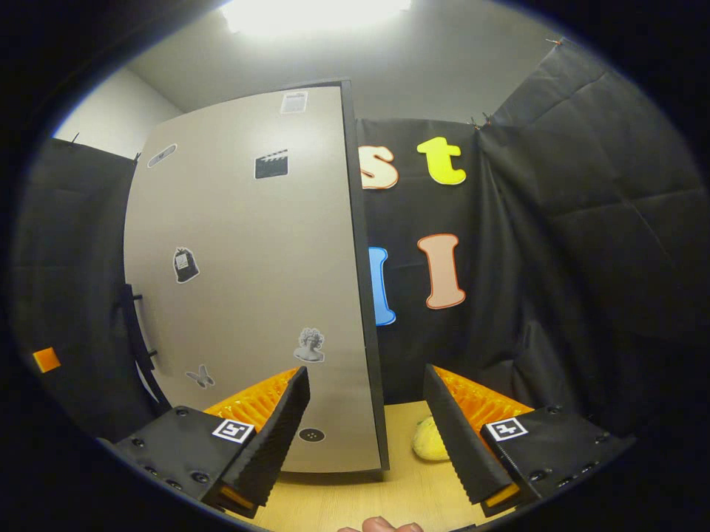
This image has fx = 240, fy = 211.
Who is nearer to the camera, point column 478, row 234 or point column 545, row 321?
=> point column 545, row 321
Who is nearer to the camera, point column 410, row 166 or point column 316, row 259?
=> point column 316, row 259
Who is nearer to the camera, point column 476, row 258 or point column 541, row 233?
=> point column 541, row 233
